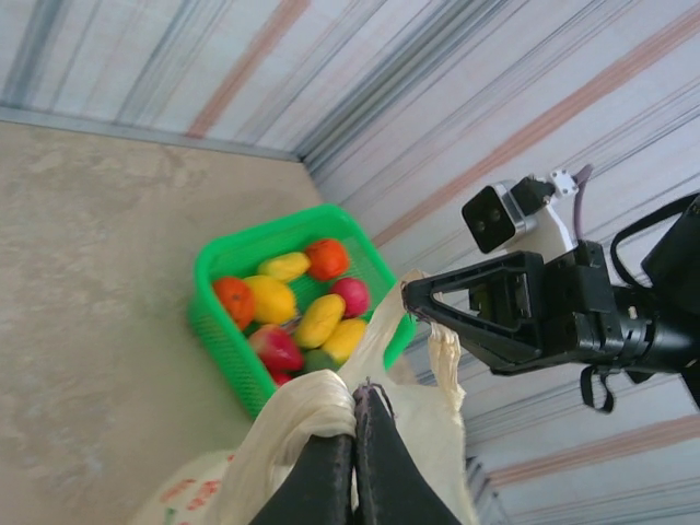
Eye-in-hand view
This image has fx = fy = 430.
what's the real distance the spot at [266, 19] to the spot at [190, 280]
No need to be exact. -> 38 centimetres.
What's the camera depth reading for the spot at [98, 465]? No need to be exact. -> 39 centimetres.
How far does the camera sit from the spot at [225, 53]? No need to be exact. -> 62 centimetres.
I'm trying to figure out if the spot at [572, 323] or the spot at [266, 19] is closer to the camera. Which? -> The spot at [572, 323].
depth check: the spot at [532, 57] beyond the spot at [123, 101]? Reply YES or NO. -> YES.
